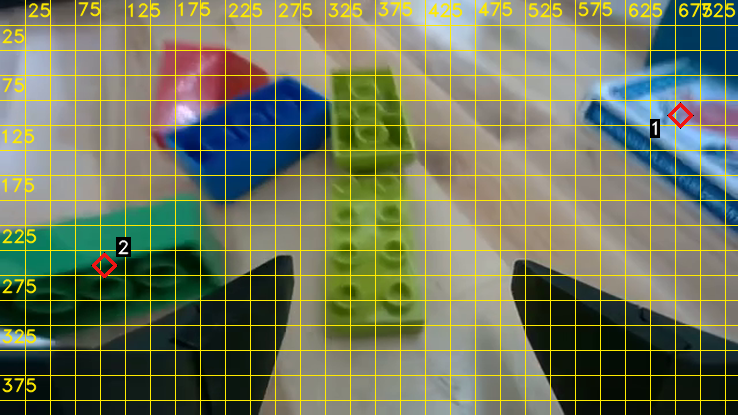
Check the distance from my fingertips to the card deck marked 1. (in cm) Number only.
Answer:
15.5
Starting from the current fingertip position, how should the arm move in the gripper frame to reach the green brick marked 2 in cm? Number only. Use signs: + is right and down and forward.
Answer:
[-8.9, -0.1, 0.1]
